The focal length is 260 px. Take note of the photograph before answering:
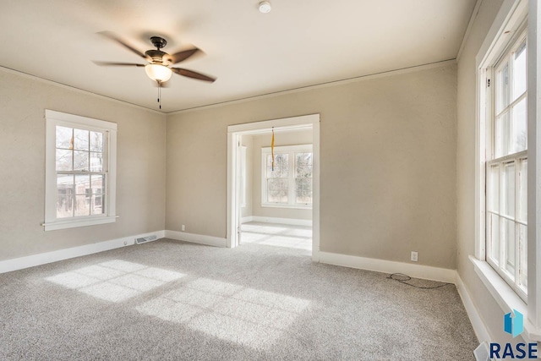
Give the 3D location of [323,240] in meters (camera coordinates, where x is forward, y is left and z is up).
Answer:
(4.03, -0.81, -0.92)

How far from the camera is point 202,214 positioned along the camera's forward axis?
5266 mm

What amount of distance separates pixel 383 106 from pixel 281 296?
109 inches

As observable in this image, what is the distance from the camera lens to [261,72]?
143 inches

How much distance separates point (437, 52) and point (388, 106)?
2.56 feet

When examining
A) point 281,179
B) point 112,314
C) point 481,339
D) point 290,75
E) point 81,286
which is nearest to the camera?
point 481,339

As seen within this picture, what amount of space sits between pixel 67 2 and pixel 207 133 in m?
3.10

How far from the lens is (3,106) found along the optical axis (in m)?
3.50

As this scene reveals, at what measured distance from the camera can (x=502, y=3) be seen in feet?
5.24

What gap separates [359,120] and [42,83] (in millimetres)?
4650

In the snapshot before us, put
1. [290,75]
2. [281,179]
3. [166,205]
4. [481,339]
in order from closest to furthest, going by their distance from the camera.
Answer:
1. [481,339]
2. [290,75]
3. [166,205]
4. [281,179]

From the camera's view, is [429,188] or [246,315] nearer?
[246,315]

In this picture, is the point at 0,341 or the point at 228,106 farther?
the point at 228,106

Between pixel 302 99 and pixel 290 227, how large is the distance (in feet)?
12.5

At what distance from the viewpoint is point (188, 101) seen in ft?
16.3

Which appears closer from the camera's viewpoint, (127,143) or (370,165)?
(370,165)

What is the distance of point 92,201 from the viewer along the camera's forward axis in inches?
180

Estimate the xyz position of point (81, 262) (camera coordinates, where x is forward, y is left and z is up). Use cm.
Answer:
(397, 284, -123)

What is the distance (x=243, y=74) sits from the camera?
371 centimetres

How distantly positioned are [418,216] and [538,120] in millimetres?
2484

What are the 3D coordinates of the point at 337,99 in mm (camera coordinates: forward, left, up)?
(3938, -1002, 1210)

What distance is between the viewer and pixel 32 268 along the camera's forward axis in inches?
145

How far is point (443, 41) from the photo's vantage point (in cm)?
280
